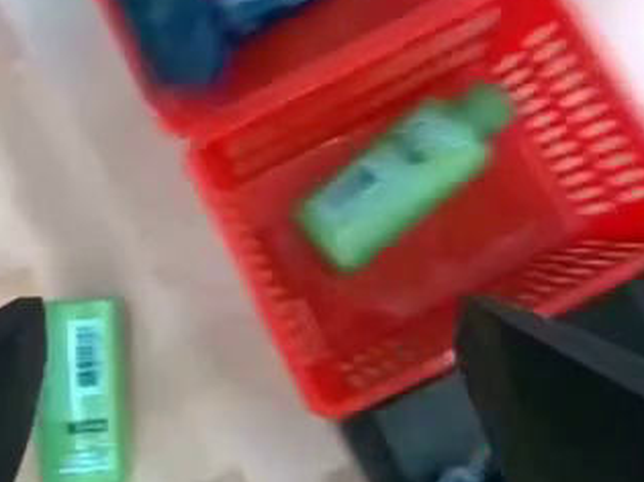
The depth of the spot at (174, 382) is 29.0 cm.
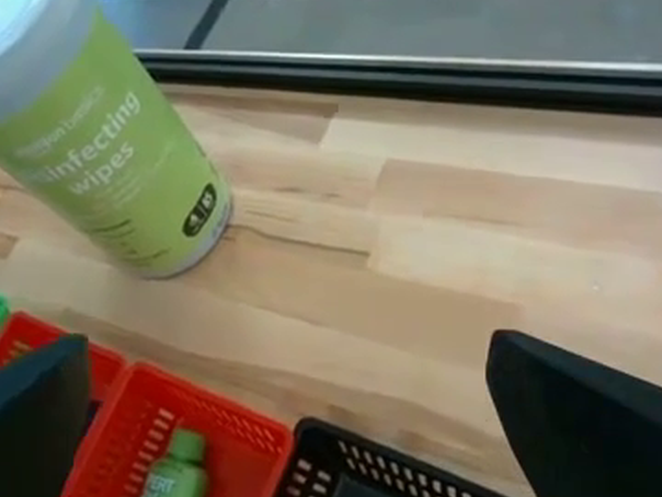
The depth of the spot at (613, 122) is 39.9 cm.
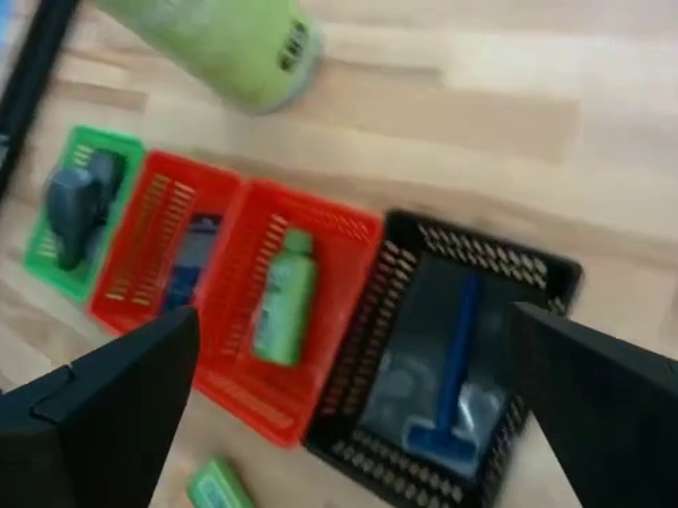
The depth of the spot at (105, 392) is 6.7 cm.
